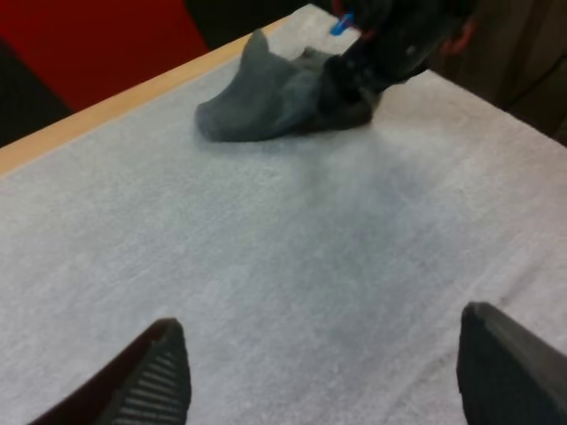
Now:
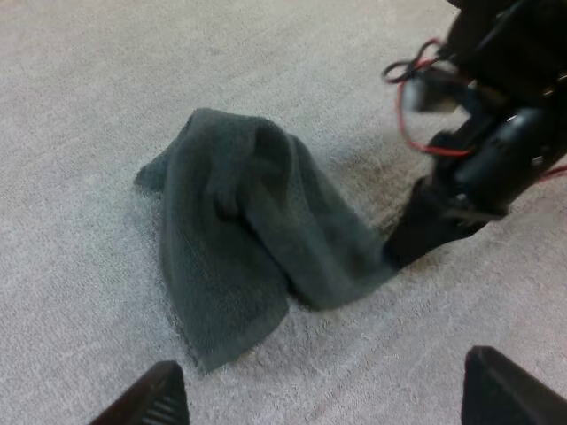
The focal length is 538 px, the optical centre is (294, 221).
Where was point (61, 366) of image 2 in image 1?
out of view
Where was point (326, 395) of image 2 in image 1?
out of view
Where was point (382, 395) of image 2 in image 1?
out of view
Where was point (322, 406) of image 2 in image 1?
out of view
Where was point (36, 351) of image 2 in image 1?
out of view
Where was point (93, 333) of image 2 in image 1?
out of view
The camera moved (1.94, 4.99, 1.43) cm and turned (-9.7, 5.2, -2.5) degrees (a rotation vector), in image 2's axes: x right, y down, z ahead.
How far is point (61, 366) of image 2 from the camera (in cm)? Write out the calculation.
Same point in image 1: out of view, so can't triangulate
Depth ≈ 36.3 cm
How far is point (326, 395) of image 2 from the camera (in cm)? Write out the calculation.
Same point in image 1: out of view, so can't triangulate
Depth ≈ 37.6 cm
